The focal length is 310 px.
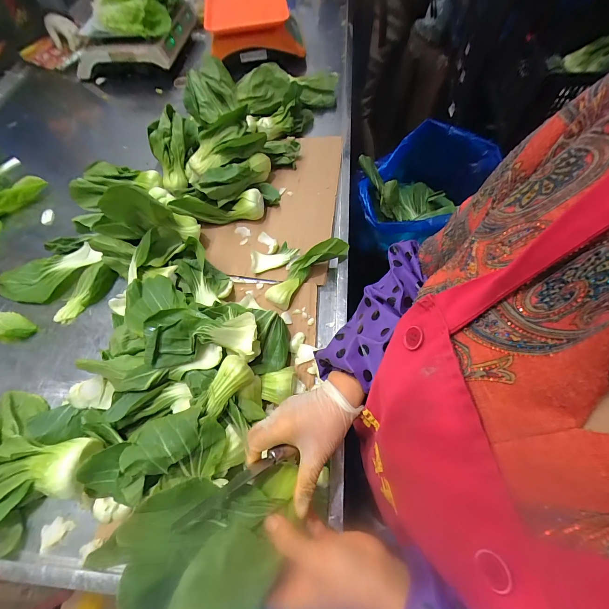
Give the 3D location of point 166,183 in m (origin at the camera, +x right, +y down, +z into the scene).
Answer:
(-0.292, -0.256, 0.649)

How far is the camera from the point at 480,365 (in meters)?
0.204

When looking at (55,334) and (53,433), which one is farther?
(55,334)

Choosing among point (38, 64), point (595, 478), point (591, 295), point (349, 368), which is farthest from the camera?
point (38, 64)

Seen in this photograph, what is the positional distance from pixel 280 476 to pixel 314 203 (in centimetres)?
55.2

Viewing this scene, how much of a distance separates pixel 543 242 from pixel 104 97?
120.5 cm

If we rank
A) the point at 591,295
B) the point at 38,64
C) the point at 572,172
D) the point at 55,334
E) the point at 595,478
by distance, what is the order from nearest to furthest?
the point at 595,478, the point at 591,295, the point at 572,172, the point at 55,334, the point at 38,64

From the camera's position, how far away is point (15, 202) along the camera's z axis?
2.176 feet

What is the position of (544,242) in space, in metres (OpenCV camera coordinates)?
(0.139, -0.036, 0.177)

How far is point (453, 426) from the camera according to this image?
199 mm

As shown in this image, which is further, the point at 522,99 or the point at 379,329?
the point at 522,99

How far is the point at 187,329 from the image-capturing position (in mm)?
435

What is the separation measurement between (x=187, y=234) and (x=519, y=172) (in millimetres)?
509

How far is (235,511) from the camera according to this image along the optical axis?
283 mm

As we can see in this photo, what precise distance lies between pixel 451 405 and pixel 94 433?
47.6 cm

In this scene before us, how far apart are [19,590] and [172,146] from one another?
0.729m

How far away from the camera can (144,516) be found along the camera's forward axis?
284mm

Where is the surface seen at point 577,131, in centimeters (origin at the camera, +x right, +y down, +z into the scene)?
(16.7, -10.6, 18.7)

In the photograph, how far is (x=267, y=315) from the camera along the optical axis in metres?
0.480

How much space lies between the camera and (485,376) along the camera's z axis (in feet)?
0.658

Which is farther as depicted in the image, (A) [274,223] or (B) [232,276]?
(A) [274,223]

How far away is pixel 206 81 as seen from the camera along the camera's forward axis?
0.648 metres

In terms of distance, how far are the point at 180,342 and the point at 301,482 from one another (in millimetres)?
243
